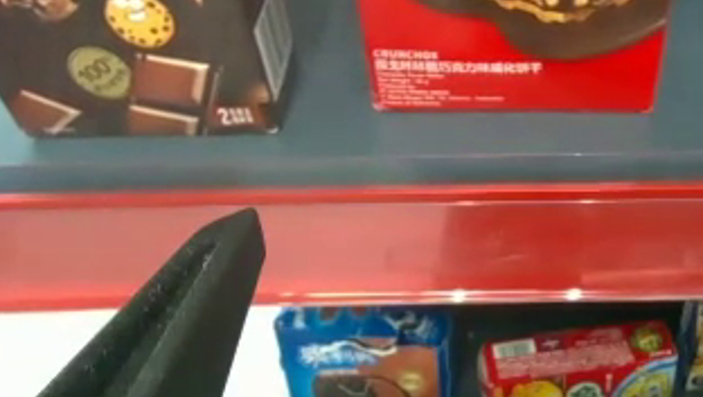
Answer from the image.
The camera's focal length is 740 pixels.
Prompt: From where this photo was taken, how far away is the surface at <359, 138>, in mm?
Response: 247 millimeters

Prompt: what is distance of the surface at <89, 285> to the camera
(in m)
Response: 0.258 meters

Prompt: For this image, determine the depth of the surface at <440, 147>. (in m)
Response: 0.235 meters

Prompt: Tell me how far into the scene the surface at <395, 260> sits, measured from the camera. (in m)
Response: 0.236 meters

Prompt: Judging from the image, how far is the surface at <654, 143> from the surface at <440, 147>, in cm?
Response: 6.7 centimeters

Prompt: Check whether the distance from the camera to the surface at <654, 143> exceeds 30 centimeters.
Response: no

